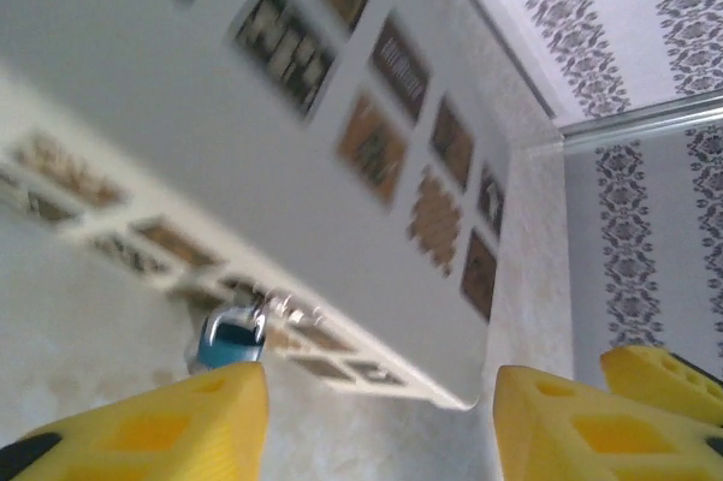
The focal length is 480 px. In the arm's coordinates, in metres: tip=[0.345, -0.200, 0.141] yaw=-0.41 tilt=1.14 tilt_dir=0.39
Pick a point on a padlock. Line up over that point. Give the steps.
Padlock: at (229, 338)
Where the gripper would land: (67, 364)
Offset right in the picture: about 0.044 m
Offset up in the picture: about 0.009 m
Picture right, in the arm's axes = (cos(yaw), sin(yaw)) = (cos(-0.41), sin(-0.41)) = (0.917, -0.399)
Picture up, in the arm's axes = (-sin(yaw), cos(yaw)) = (0.399, 0.917)
Move = offset right * picture right + offset up * picture up = 0.044 * (0.917, -0.399) + 0.009 * (0.399, 0.917) = (0.044, -0.009) m
New position = tip + move = (0.345, -0.200) + (0.044, -0.009) = (0.389, -0.209) m
Length of the move = sqrt(0.044^2 + (-0.009)^2) = 0.045 m
Lined up already (within 0.02 m)? 0.045 >= 0.02, so no
